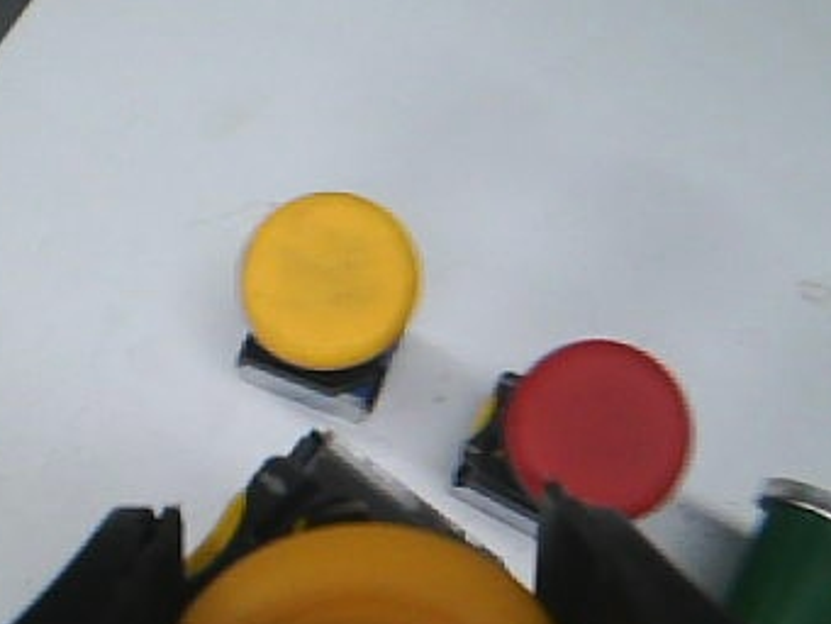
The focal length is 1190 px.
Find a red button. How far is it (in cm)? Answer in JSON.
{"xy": [600, 427], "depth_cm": 24.3}
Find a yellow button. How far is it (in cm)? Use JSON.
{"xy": [330, 271], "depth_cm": 24.8}
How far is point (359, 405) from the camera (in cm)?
29.8
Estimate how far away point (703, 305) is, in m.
0.329
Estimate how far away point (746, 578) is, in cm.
25.0
